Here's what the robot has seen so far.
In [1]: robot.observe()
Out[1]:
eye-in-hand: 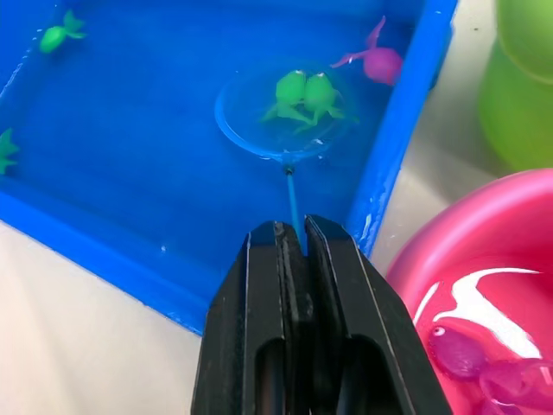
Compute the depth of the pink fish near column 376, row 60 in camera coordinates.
It's roughly 17.3 cm from the lens.
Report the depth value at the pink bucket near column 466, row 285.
Roughly 14.9 cm.
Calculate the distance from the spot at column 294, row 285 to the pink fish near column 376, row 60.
About 14.8 cm, straight-line.
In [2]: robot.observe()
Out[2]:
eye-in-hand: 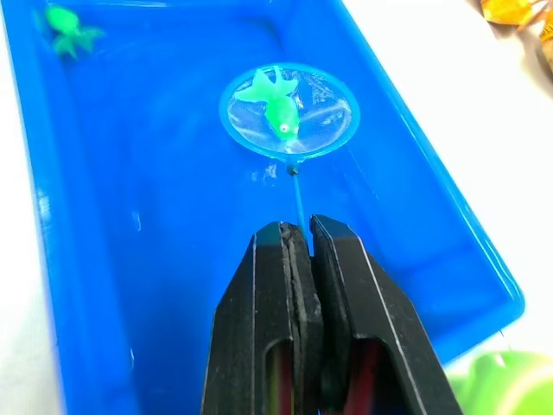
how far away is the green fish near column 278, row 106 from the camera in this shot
Roughly 18.2 cm.
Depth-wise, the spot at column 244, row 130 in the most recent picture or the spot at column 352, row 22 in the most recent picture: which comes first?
It looks like the spot at column 244, row 130 in the most recent picture is nearer.
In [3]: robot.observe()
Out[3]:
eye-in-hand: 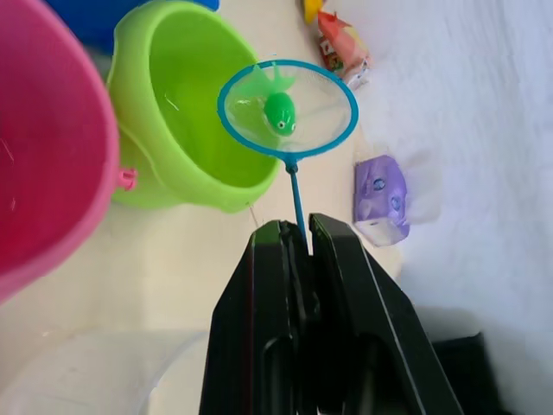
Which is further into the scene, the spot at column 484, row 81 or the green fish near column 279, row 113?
The farther one is the spot at column 484, row 81.
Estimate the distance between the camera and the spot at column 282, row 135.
Close to 17.2 cm.
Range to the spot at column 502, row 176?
Depth: 64.4 cm.
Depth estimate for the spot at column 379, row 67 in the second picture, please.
20.4 cm or so.
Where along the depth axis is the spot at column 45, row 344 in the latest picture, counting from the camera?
I'd estimate 18.9 cm.
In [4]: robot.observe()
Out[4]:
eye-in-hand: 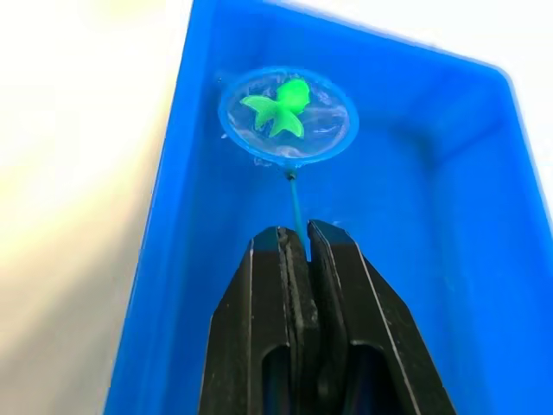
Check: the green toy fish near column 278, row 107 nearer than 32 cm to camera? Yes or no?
yes
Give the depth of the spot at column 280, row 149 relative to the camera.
16.1 cm from the camera.
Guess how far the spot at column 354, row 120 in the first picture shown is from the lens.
The camera is 17.5 cm from the spot at column 354, row 120 in the first picture shown.
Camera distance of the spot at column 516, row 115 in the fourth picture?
18.4 cm or so.
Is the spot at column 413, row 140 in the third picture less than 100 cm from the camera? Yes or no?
yes
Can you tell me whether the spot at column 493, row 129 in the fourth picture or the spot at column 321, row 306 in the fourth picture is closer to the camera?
Closer: the spot at column 321, row 306 in the fourth picture
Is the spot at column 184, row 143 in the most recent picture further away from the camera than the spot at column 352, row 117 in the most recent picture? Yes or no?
no
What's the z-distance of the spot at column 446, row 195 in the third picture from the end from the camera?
I'd estimate 18.0 cm.
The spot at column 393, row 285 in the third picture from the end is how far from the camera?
6.4 cm, roughly.
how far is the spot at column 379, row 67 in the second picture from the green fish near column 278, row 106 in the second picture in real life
Roughly 7.2 cm in a straight line.
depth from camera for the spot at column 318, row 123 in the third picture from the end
Depth: 18.0 cm.
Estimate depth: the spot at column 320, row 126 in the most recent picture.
The depth is 17.3 cm.
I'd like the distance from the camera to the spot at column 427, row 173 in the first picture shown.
Close to 18.0 cm.
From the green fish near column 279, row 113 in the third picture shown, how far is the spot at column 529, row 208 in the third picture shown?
Looks like 67.2 cm.
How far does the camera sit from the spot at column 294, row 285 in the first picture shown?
Depth: 6.6 cm.
